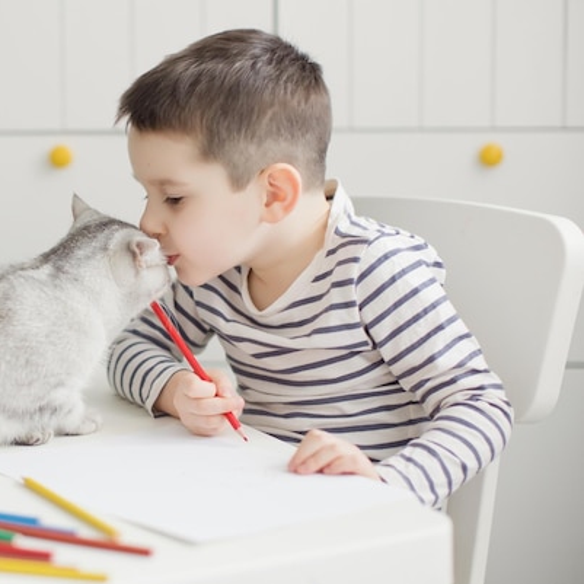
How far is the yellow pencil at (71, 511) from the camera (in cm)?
165.7
